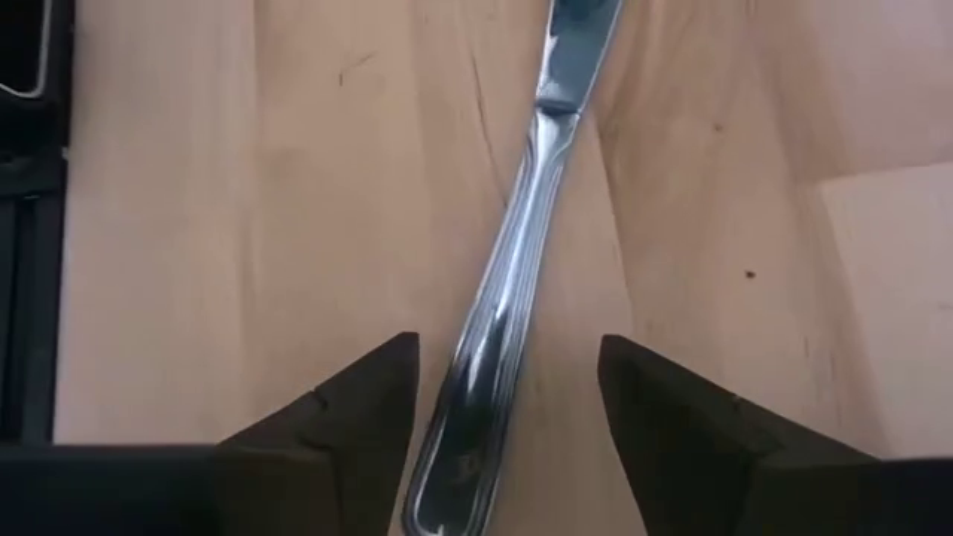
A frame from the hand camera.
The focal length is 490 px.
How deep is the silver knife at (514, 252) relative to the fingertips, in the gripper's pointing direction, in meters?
Approx. 0.021m.
